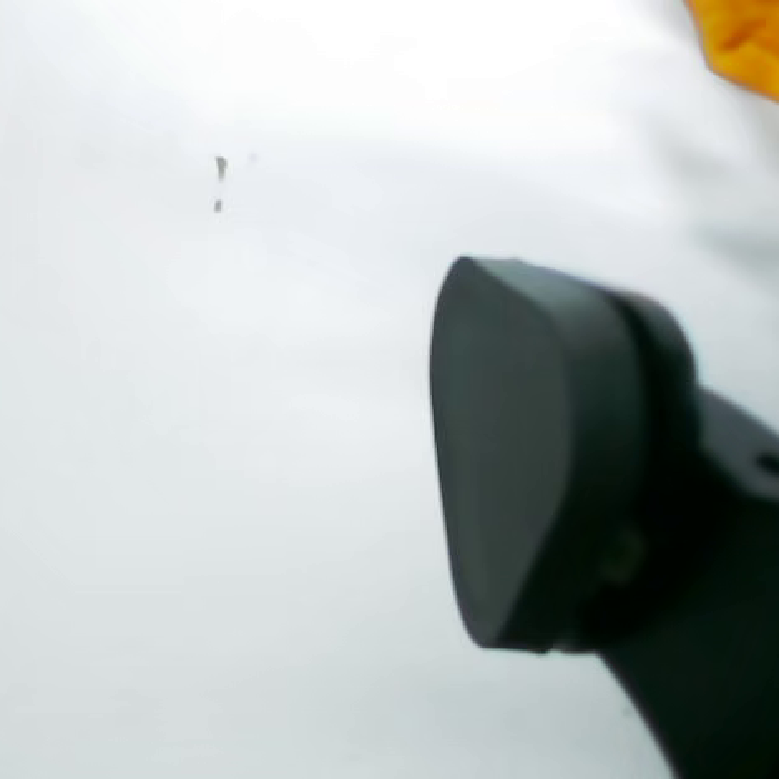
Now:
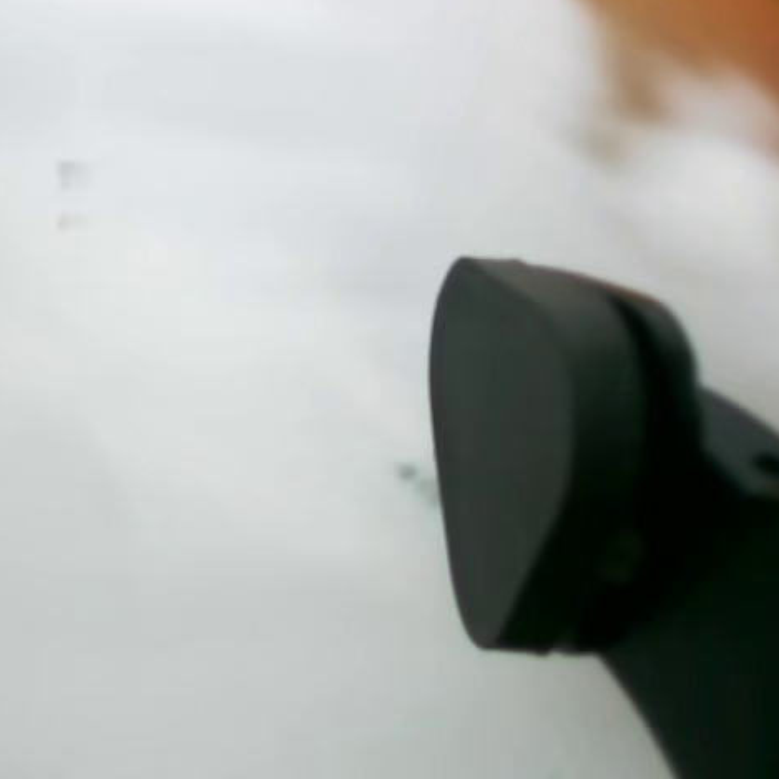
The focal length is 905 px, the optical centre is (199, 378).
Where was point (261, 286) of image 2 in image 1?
[385, 267]
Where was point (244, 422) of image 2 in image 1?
[364, 377]
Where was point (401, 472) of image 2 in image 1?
hidden
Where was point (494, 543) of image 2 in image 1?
on the gripper
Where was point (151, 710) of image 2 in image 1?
[271, 600]
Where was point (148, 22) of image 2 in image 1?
[299, 45]
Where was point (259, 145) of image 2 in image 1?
[390, 152]
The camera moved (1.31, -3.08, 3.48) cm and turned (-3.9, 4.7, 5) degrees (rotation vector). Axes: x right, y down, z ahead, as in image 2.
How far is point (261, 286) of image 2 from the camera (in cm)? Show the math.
Match in image 1: (385, 267)
Lens distortion: small
Without the rotation = (385, 267) rotated by (3.9, -4.7, -5) degrees = (297, 193)
Disparity in y = 193 − 286 = -93 px
Pixels from centre = 193 − 378 = -185 px
Depth = (focal length × move down − pixels from centre × move ahead) / disparity = (905 × (-3.08) − (-185) × 3.48) / (-93) = (-2787.4 − (-643.8)) / (-93) = -2143.6 / (-93) = 23.0 cm
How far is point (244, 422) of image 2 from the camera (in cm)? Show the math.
Match in image 1: (364, 377)
Lens distortion: small
Without the rotation = (364, 377) rotated by (3.9, -4.7, -5) degrees = (285, 305)
Disparity in y = 305 − 422 = -117 px
Pixels from centre = 305 − 378 = -73 px
Depth = (focal length × move down − pixels from centre × move ahead) / disparity = (905 × (-3.08) − (-73) × 3.48) / (-117) = (-2787.4 − (-254.04)) / (-117) = -2533.36 / (-117) = 21.7 cm
